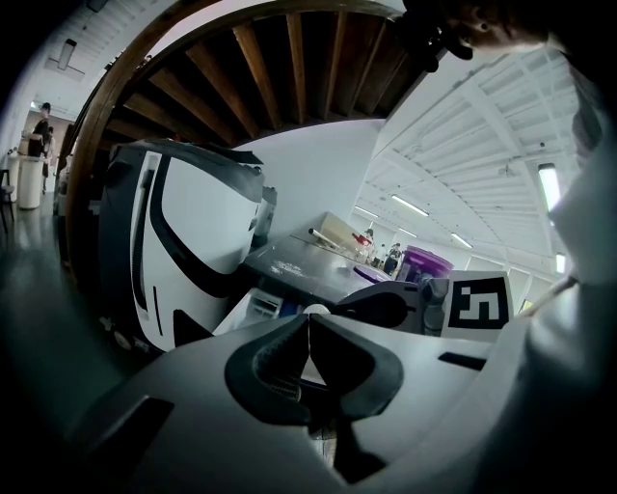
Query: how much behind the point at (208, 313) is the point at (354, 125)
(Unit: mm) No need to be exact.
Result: 973 millimetres
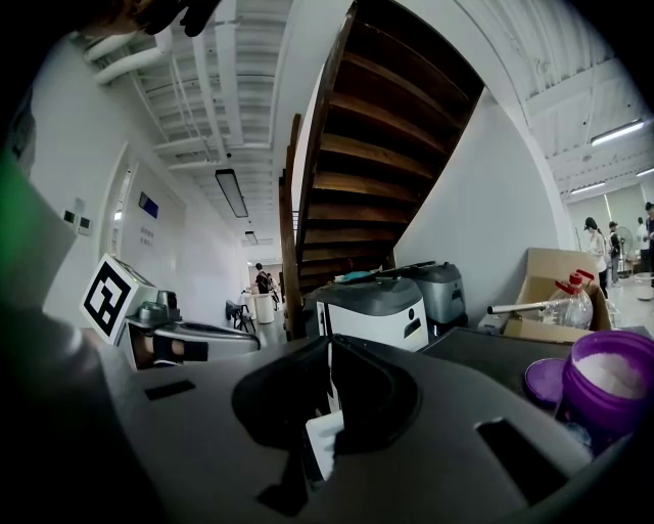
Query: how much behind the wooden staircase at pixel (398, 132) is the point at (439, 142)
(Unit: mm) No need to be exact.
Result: 148 millimetres
